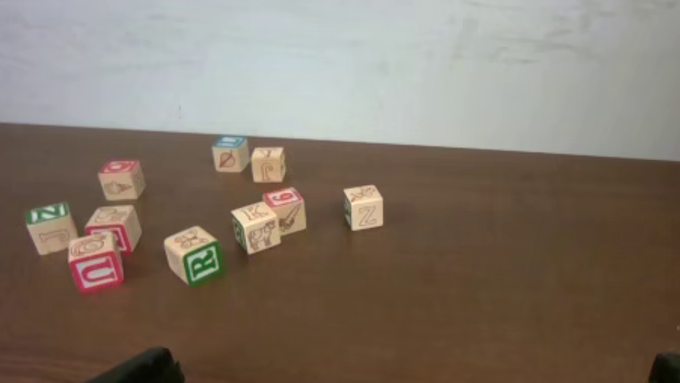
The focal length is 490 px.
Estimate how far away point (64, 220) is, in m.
0.415
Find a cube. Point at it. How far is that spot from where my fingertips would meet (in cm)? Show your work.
Where the fingertips would meet: pixel (409, 375), depth ≈ 9.5 cm
Cube: pixel (50, 225), depth ≈ 40.8 cm
Forward = object depth − fingertip depth = 40.8 − 9.5 = 31.3 cm
Right of the fingertips ≈ -30.3 cm
Down from the fingertips ≈ -1.0 cm
Straight-line distance = √(forward² + right² + down²) = √(31.3² + (-30.3)² + (-1.0)²) = 43.6 cm
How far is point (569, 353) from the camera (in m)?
0.334
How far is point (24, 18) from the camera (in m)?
0.618
